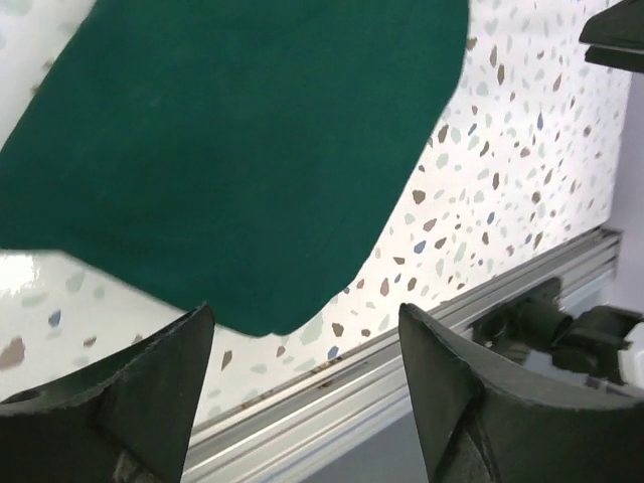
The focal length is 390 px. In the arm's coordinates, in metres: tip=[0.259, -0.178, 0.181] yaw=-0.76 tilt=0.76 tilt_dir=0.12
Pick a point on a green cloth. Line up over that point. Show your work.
Green cloth: pixel (217, 151)
Spot straight below the gripper: (216, 239)
Offset right in the picture ≈ 0.004 m
Offset up in the picture ≈ 0.054 m
Picture right, in the arm's axes = (cos(yaw), sin(yaw)) = (cos(-0.76), sin(-0.76)) = (0.725, -0.689)
Picture up, in the arm's axes = (-sin(yaw), cos(yaw)) = (0.689, 0.725)
Move = offset right · picture right + offset up · picture up = 0.004 · (0.725, -0.689) + 0.054 · (0.689, 0.725) = (0.040, 0.036) m
New position = tip + move = (0.259, -0.178) + (0.040, 0.036) = (0.299, -0.142) m
Length of the move = √(0.040² + 0.036²) = 0.054 m
Lined up before moving (within 0.02 m)? 0.054 ≥ 0.02, so no
